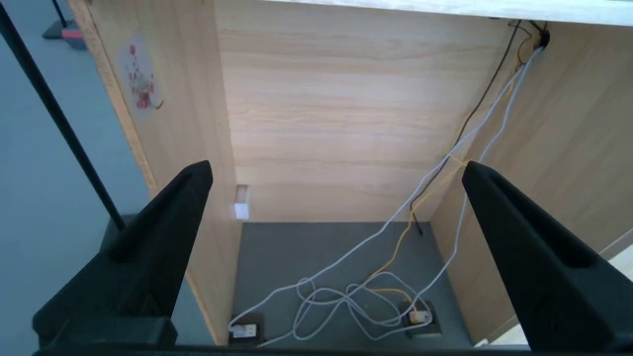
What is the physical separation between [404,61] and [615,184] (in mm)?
465

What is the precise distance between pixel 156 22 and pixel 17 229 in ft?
4.429

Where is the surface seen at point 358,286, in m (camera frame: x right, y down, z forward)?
(0.124, 0.304, 1.034)

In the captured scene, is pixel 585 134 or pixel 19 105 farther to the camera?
pixel 19 105

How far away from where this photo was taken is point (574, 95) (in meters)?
0.652

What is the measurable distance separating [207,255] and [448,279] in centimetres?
79.1

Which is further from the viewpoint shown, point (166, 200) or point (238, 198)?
point (238, 198)

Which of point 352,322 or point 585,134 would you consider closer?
point 585,134

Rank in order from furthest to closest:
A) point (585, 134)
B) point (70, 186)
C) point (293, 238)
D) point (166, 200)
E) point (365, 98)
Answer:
point (70, 186) > point (293, 238) > point (365, 98) > point (585, 134) > point (166, 200)

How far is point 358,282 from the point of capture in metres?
1.044

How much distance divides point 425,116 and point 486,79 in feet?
0.531

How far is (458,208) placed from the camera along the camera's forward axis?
40.58 inches

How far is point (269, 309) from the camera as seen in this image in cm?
97.4

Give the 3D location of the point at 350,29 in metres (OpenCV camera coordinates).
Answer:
(0.068, -0.339, 0.702)

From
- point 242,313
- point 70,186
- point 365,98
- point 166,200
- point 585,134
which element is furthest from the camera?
point 70,186

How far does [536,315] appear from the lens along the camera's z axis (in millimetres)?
87

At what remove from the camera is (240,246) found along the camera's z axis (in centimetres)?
108.2

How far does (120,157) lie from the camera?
1543mm

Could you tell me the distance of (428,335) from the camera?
3.186ft

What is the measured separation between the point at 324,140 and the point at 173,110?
0.522m

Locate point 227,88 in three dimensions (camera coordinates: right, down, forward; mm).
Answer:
(-211, -232, 767)

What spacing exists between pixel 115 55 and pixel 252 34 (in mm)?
458

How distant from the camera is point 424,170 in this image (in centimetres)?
102.5
